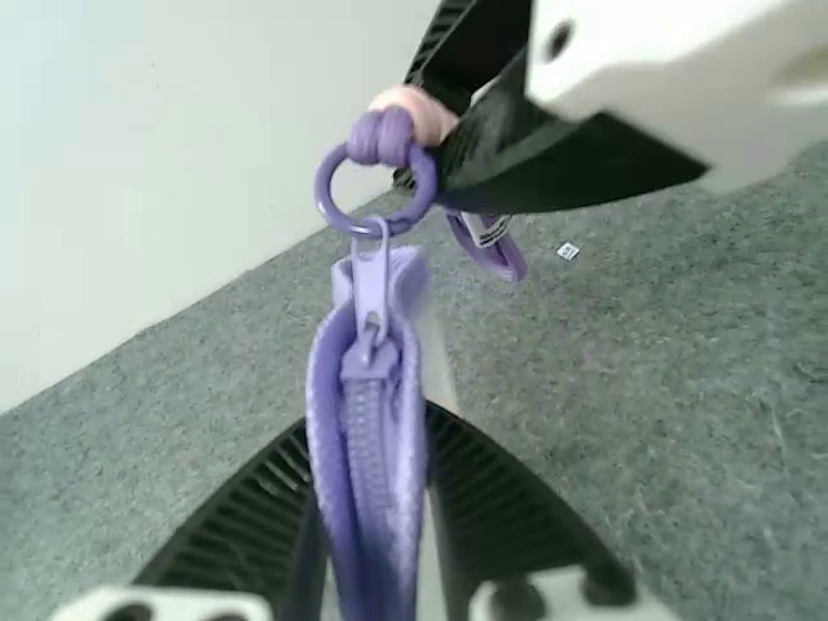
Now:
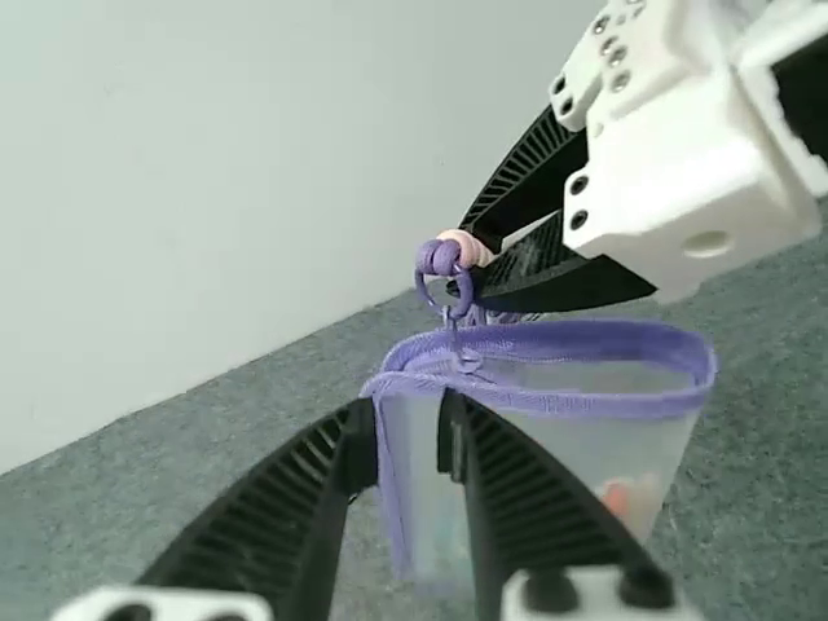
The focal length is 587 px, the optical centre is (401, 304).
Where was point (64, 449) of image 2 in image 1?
[83, 370]
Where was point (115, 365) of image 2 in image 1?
[126, 273]
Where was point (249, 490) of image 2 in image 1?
on the gripper
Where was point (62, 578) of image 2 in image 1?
[96, 508]
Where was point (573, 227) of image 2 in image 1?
moved
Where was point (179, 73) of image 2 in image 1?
out of view
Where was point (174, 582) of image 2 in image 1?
on the gripper
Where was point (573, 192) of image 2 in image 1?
moved
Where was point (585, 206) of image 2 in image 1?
moved
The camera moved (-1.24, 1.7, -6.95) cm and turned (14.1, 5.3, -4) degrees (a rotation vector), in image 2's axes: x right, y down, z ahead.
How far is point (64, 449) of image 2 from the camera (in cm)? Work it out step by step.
Same point in image 1: (83, 370)
Lens distortion: small
Without the rotation = (83, 370) rotated by (-14.1, -5.3, 4) degrees = (-23, 505)
Shift in x = -23 − 64 = -87 px
Pixels from centre = -23 − 401 = -424 px
Depth = (focal length × move right − pixels from centre × move ahead) / shift = (587 × (-1.24) − (-424) × (-6.95)) / (-87) = (-727.88 − 2946.8) / (-87) = -3674.68 / (-87) = 42.2 cm
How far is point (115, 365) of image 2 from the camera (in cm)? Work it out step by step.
Same point in image 1: (126, 273)
Lens distortion: small
Without the rotation = (126, 273) rotated by (-14.1, -5.3, 4) degrees = (50, 398)
Shift in x = 50 − 115 = -65 px
Pixels from centre = 50 − 401 = -351 px
Depth = (focal length × move right − pixels from centre × move ahead) / shift = (587 × (-1.24) − (-351) × (-6.95)) / (-65) = (-727.88 − 2439.45) / (-65) = -3167.33 / (-65) = 48.7 cm
